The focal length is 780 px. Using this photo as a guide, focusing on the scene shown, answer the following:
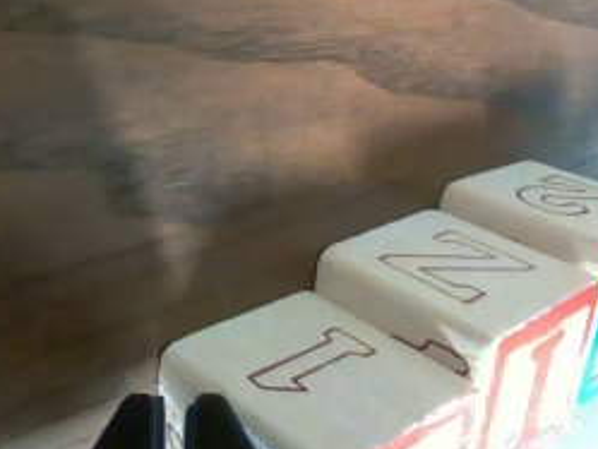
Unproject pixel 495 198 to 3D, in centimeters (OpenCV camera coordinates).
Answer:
(3.2, -0.5, 13.7)

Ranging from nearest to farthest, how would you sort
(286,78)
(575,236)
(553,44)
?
(286,78), (575,236), (553,44)

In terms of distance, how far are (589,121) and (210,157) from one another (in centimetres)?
10.8

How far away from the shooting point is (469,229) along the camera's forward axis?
0.440ft

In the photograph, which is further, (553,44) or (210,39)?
(553,44)

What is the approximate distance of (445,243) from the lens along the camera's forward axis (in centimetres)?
12.8

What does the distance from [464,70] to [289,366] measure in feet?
0.204

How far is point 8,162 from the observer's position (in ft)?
0.257

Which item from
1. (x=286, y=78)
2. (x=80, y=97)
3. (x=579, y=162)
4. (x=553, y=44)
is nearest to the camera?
(x=80, y=97)

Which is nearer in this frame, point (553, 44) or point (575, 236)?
point (575, 236)

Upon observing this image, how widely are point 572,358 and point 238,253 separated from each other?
53 millimetres

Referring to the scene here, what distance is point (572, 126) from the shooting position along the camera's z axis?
0.173 metres

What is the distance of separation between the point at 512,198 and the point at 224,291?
55 mm

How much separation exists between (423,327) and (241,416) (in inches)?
1.16

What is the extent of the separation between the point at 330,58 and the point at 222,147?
2.2cm

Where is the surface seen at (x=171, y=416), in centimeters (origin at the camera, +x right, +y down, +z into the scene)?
(-1.7, 2.5, 10.4)

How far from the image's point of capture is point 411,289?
4.46 inches

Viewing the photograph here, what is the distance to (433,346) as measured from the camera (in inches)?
4.29

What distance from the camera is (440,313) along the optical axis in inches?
4.31

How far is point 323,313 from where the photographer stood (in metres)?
0.116

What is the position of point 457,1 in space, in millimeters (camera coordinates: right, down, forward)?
(25, -36, 127)

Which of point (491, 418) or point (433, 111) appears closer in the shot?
point (491, 418)

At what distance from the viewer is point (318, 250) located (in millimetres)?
124
